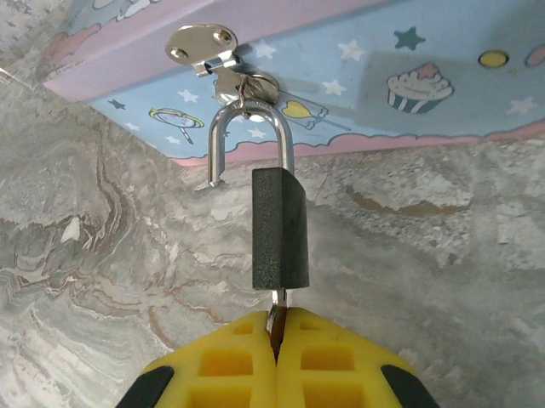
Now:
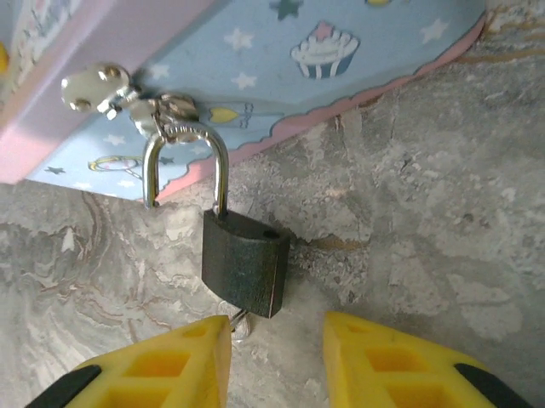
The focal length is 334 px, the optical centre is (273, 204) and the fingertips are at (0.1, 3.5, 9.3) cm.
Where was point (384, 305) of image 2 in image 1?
[493, 263]
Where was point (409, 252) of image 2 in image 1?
[517, 211]
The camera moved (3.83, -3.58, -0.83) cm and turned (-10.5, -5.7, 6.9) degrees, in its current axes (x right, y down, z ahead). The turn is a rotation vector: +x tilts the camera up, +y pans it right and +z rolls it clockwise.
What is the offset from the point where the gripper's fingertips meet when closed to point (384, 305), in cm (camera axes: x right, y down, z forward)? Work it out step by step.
Match in image 1: (493, 263)
Lens distortion: small
With the camera's turn undone = (493, 263) rotated by (10.5, 5.7, -6.9) degrees = (544, 173)
Shift in x = 544 - 384 = 160 px
Pixels from centre = 544 - 273 = 271 px
Depth = (focal length * move right - pixels from centre * move ahead) / shift = (334 * 3.83 - 271 * (-0.83)) / 160 = (1279.22 - (-224.93)) / 160 = 1504.15 / 160 = 9.4 cm
Right of the camera = (x - centre x) * depth / focal length = (384 - 273) * 9.4 / 334 = 3.1 cm
Down from the camera = (y - centre y) * depth / focal length = (305 - 204) * 9.4 / 334 = 2.8 cm
Offset = (right, down, depth) - fingertips = (3.1, 2.8, 9.4) - (0.1, 3.5, 9.3) = (3.0, -0.7, 0.1) cm
Between the fingers? maybe
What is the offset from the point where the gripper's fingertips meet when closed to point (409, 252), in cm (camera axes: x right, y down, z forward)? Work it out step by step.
Match in image 1: (517, 211)
Lens distortion: small
With the camera's turn undone = (517, 211) rotated by (10.5, 5.7, -6.9) degrees = (574, 112)
Shift in x = 574 - 409 = 165 px
Pixels from centre = 574 - 273 = 301 px
Depth = (focal length * move right - pixels from centre * move ahead) / shift = (334 * 3.83 - 301 * (-0.83)) / 165 = (1279.22 - (-249.83)) / 165 = 1529.05 / 165 = 9.3 cm
Right of the camera = (x - centre x) * depth / focal length = (409 - 273) * 9.3 / 334 = 3.8 cm
Down from the camera = (y - centre y) * depth / focal length = (252 - 204) * 9.3 / 334 = 1.3 cm
Offset = (right, down, depth) - fingertips = (3.8, 1.3, 9.3) - (0.1, 3.5, 9.3) = (3.7, -2.2, 0.0) cm
Between the fingers? no
